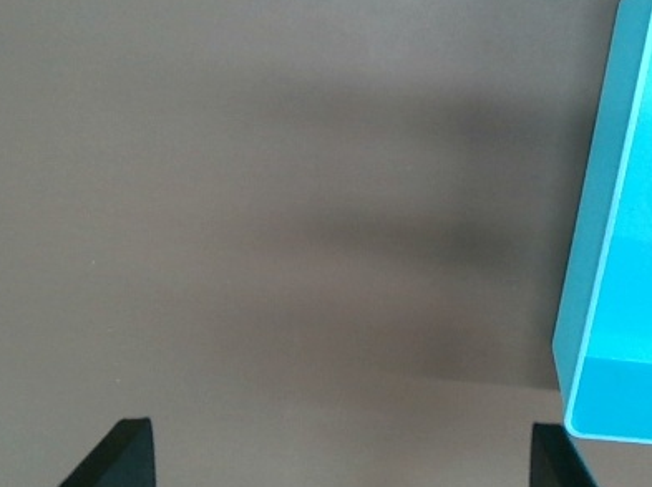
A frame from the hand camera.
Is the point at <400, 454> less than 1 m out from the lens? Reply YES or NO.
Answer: YES
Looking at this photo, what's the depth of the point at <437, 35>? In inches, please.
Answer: 18.3 in
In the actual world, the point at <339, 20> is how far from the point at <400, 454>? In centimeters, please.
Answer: 39.0 cm
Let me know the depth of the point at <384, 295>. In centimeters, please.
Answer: 54.6 cm
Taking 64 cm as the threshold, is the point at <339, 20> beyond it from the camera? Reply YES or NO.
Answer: NO
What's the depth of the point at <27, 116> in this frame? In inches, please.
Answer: 21.0 in
